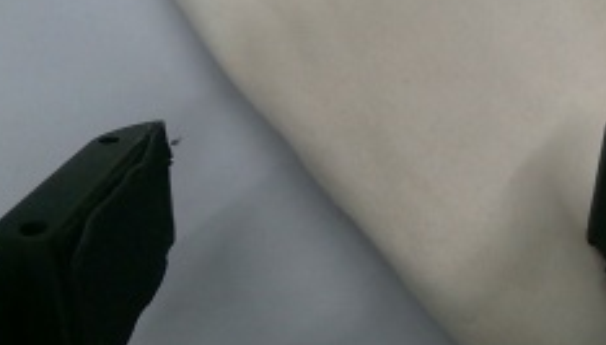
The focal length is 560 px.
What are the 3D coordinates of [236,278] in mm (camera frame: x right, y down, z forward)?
(-13, 21, 114)

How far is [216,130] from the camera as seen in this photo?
0.123 meters

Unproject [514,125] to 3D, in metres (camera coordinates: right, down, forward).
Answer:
(0.042, -0.009, 0.110)

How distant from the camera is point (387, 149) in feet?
0.349

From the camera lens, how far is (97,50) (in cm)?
12.8

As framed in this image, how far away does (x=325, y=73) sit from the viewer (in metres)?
0.125

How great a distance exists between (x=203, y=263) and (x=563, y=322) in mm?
68

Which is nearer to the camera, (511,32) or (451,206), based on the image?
(451,206)

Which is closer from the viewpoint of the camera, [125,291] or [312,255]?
[125,291]

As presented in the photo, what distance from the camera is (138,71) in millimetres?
127

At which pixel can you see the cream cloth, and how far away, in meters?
(519, 68), 0.123 meters

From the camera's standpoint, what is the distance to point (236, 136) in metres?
0.123

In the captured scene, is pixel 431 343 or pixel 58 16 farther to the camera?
pixel 58 16

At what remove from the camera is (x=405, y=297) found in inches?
4.40

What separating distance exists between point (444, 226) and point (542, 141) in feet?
0.092

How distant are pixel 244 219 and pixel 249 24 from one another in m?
0.044

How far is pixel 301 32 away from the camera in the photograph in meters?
0.128

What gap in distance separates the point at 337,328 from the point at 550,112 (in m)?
0.061
